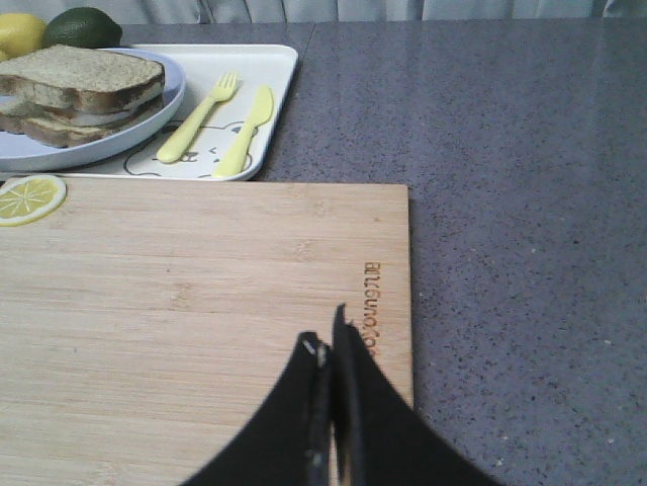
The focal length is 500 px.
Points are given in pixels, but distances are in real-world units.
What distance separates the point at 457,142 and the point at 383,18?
0.296m

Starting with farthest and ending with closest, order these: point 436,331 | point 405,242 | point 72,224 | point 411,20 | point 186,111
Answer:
point 411,20 > point 186,111 > point 72,224 > point 405,242 > point 436,331

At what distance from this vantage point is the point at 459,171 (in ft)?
1.377

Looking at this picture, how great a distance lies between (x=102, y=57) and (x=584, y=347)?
0.477m

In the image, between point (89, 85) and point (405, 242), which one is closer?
point (405, 242)

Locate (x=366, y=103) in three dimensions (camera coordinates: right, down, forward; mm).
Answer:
(48, -131, 513)

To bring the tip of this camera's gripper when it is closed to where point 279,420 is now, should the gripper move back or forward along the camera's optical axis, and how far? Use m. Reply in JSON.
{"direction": "back", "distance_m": 0.039}

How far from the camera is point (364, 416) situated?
77 mm

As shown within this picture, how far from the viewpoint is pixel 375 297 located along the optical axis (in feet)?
1.005

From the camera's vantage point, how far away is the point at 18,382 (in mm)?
279

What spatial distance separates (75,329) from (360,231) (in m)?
0.191

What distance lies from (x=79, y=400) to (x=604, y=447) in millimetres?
271

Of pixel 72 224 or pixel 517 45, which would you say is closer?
pixel 72 224

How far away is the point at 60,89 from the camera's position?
41.8 centimetres

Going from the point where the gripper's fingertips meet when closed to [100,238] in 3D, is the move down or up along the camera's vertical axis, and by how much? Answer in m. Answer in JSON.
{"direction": "up", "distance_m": 0.027}

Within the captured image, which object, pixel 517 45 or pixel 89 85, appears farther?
pixel 517 45

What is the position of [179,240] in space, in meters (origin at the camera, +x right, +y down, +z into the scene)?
(-0.100, 0.006, 0.355)

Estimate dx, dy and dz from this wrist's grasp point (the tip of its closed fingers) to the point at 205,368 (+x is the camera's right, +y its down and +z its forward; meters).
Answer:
(-0.067, 0.044, 0.161)

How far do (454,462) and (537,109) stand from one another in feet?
1.592

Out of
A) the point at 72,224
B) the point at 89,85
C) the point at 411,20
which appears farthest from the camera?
the point at 411,20

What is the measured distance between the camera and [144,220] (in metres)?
0.373

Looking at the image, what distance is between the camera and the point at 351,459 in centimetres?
6.9

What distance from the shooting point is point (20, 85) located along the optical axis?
1.416 feet

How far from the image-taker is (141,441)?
0.250m

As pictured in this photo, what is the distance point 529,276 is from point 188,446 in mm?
232

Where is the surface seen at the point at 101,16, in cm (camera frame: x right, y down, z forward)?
(-24.5, -24.0, 56.3)

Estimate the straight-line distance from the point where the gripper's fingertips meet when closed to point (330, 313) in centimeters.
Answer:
18.4
